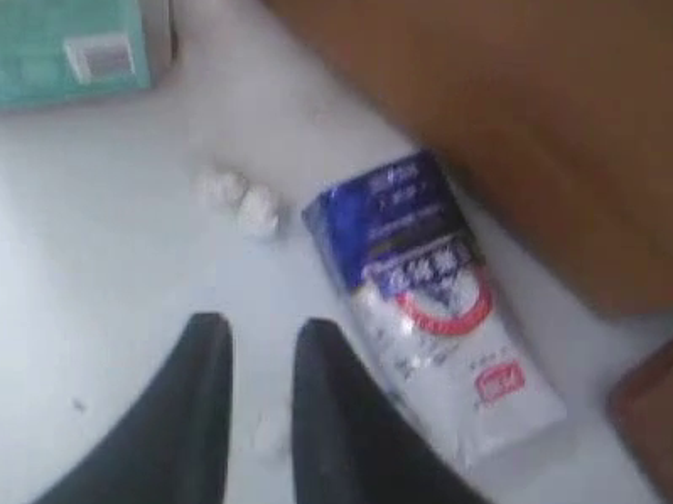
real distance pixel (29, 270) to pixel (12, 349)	1.1 in
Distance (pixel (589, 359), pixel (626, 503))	2.0 in
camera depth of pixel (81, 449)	11.7 in
